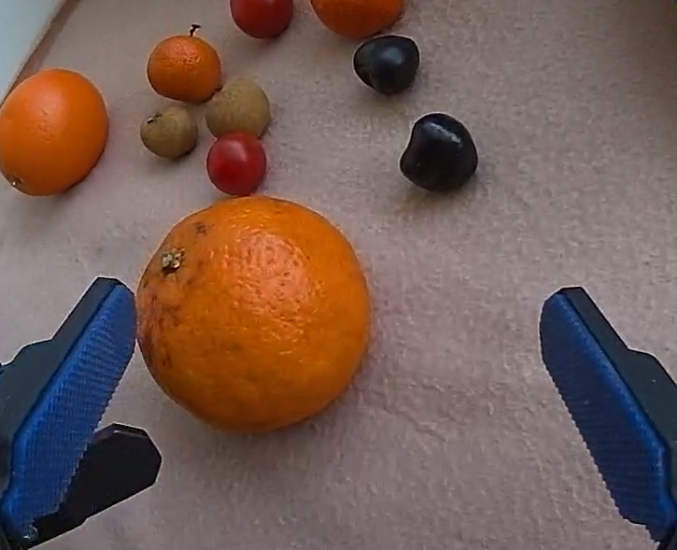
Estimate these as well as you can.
Question: Tell me the distance from the camera to the spot at pixel (557, 320). Give it in inches. Format: JSON
Answer: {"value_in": 4.1}

Question: Would you say the spot at pixel (185, 398) or the spot at pixel (279, 30) is farther from the camera? Format: JSON
Answer: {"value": "spot at pixel (279, 30)"}

Question: please estimate depth for the spot at pixel (454, 113)
Give it in inches. Format: JSON
Answer: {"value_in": 7.7}

Question: farther from camera: the spot at pixel (584, 165) or the spot at pixel (650, 368)? Format: JSON
Answer: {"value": "spot at pixel (584, 165)"}

Question: Tell me the distance from the camera to the spot at pixel (369, 298). Give it in inches. Format: JSON
Answer: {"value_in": 6.6}

Question: Measure the straight-line distance from the spot at pixel (369, 298) to the spot at pixel (454, 113). Give it in inches. Format: JSON
Answer: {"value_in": 3.0}

Question: Checking: how far is the spot at pixel (557, 320) from the spot at pixel (650, 368) in inches? Format: JSON
Answer: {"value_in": 0.9}

